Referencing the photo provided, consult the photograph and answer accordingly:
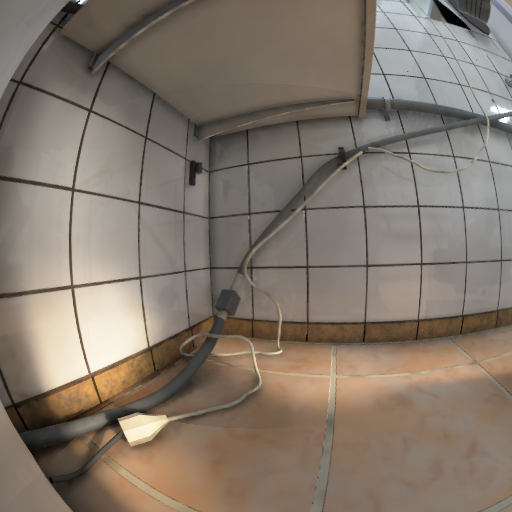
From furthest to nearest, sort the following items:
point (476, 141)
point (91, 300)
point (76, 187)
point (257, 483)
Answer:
point (476, 141) → point (91, 300) → point (76, 187) → point (257, 483)

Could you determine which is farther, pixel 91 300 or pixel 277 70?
pixel 277 70

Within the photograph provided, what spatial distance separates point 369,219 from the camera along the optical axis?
0.52 meters

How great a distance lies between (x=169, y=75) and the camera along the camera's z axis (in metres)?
0.34

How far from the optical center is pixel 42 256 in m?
0.21

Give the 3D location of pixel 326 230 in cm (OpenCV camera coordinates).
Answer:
(18.7, -6.8, 56.0)

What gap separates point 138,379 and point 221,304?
0.885 ft

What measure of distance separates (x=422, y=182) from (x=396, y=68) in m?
0.44

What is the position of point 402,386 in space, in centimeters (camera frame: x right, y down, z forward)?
(27.7, 24.7, 29.9)

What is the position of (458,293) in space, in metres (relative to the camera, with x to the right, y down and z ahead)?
(0.574, 0.106, 0.429)

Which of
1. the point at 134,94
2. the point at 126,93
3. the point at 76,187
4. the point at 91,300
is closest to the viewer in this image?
the point at 76,187

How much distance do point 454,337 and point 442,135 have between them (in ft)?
1.96

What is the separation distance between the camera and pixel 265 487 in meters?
0.15

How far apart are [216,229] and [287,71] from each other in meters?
0.48

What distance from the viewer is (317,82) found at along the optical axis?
387 mm

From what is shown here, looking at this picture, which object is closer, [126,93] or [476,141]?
[126,93]

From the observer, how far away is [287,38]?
0.852 feet

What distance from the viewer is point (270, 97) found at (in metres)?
0.46

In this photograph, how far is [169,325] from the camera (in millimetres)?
484

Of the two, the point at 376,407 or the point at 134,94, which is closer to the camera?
the point at 376,407

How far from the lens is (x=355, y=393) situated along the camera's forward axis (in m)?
0.32

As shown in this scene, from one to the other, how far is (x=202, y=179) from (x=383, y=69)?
2.410ft

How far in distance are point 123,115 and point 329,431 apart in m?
0.67
